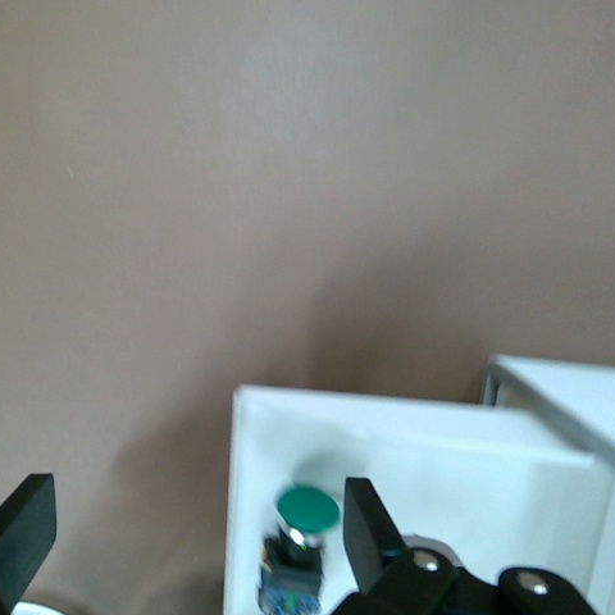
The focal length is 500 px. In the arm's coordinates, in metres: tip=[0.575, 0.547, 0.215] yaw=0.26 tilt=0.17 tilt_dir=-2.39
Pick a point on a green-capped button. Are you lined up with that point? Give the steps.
Green-capped button: at (305, 506)
Where the gripper would land: (262, 333)
Gap right in the image ≈ 0.034 m
Gap up in the image ≈ -0.076 m
Image right, in the arm's axes = (cos(yaw), sin(yaw)) = (cos(0.26), sin(0.26)) = (0.966, 0.257)
Image up, in the arm's axes = (-sin(yaw), cos(yaw)) = (-0.257, 0.966)
Move = gap right * image right + gap up * image up = 0.034 * (0.966, 0.257) + (-0.076) * (-0.257, 0.966) = (0.052, -0.065) m
New position = tip + move = (0.575, 0.547) + (0.052, -0.065) = (0.627, 0.482) m
Distance to move = sqrt(0.052^2 + (-0.065)^2) = 0.083 m
Lined up (within 0.02 m)? 0.083 >= 0.02, so no
